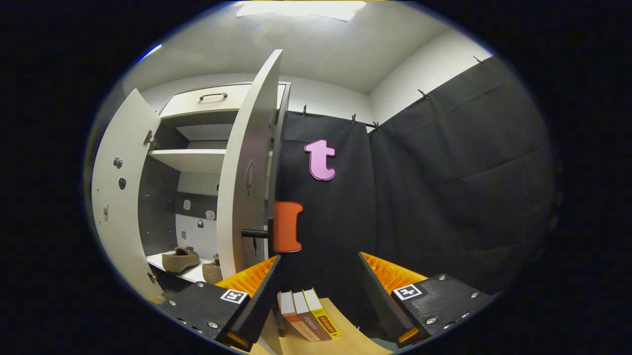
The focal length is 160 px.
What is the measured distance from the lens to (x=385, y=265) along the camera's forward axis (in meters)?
0.106

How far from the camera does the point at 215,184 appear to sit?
1.835 ft

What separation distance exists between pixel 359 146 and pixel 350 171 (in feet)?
0.711

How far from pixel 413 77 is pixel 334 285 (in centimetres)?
210.2

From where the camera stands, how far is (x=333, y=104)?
1.682m

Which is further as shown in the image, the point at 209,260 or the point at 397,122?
the point at 397,122

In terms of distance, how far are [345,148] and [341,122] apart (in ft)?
0.806

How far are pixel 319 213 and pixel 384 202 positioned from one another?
374mm

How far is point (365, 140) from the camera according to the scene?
1.002m

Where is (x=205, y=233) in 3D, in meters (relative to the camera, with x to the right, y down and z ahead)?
(-0.469, 0.252, 0.504)

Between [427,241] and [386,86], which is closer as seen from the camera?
[427,241]

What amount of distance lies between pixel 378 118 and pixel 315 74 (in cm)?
106.6

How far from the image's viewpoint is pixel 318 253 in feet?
2.576

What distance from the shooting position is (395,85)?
4.321 feet

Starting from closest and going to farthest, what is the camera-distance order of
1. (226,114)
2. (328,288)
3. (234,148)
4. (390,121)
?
1. (234,148)
2. (226,114)
3. (328,288)
4. (390,121)

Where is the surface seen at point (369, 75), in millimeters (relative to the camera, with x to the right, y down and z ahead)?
(687, -1586, 1541)

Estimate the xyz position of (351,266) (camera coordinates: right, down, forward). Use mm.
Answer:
(197, 546, 753)

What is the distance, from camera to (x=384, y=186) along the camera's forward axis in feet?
2.819

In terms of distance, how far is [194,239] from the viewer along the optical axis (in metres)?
0.484

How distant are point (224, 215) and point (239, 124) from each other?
0.100 meters

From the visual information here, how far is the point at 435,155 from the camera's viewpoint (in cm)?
54.8

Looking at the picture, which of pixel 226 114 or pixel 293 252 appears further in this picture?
pixel 293 252

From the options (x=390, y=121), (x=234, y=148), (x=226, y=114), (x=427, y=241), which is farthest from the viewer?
(x=390, y=121)
